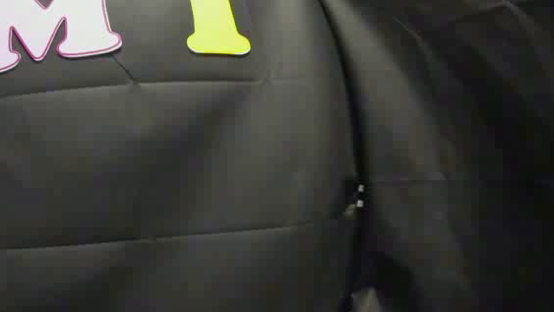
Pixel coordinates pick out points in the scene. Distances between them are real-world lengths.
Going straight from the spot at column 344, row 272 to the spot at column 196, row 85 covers 681 mm.
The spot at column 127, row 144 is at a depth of 627 mm.
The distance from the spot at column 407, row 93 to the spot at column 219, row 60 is 462 mm.
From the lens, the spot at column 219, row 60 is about 756 mm away.
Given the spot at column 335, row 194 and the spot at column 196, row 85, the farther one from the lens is the spot at column 335, row 194.
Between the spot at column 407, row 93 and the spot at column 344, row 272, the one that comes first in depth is the spot at column 407, row 93.
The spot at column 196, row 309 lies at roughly 638 mm from the camera.
